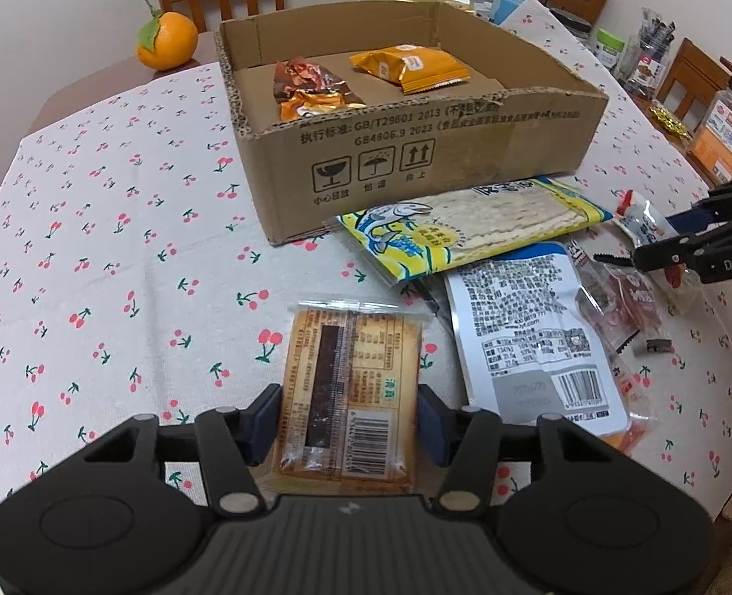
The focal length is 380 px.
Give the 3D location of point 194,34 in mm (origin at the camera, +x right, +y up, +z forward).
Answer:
(-211, 335, 351)

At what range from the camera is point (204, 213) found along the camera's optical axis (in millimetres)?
225

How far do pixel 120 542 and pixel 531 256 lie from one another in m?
0.203

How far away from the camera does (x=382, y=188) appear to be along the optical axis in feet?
0.670

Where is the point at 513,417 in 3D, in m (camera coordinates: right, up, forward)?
(0.058, -0.046, 0.133)

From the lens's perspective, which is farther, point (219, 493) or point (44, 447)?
point (44, 447)

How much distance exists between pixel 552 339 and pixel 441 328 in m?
0.057

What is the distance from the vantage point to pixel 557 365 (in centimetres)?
14.6

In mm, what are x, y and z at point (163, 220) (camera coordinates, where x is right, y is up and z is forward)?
(-134, 52, 221)

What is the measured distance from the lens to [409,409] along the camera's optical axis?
5.54 inches

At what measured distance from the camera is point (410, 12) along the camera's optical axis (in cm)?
33.2

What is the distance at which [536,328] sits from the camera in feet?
0.516

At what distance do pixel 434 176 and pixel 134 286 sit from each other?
19.1 cm

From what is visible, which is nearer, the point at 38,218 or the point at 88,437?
the point at 88,437

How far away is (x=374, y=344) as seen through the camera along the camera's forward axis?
15.5 centimetres

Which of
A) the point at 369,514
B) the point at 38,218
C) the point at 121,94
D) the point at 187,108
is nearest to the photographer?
the point at 369,514

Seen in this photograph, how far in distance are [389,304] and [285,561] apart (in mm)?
157

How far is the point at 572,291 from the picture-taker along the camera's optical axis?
17.2cm

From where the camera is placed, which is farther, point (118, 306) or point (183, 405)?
point (118, 306)

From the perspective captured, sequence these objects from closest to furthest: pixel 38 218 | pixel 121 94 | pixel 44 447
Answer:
pixel 44 447 < pixel 38 218 < pixel 121 94

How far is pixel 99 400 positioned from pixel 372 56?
342 millimetres

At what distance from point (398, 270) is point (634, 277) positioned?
0.591ft

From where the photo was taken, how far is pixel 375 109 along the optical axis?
158 mm
